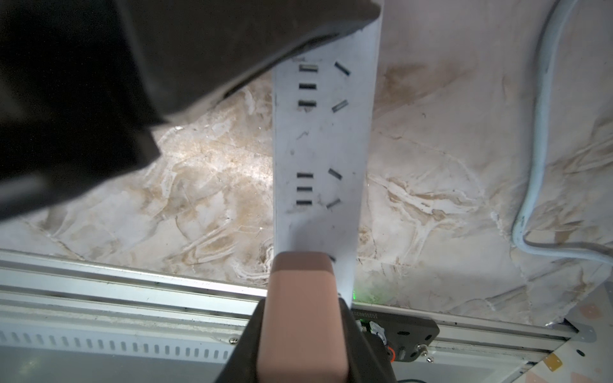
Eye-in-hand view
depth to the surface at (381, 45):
5.0 inches.
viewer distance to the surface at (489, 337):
10.7 inches.
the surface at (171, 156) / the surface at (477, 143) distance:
8.7 inches.
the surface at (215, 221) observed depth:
6.8 inches.
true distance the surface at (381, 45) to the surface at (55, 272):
12.0 inches.
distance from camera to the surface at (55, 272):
7.3 inches.
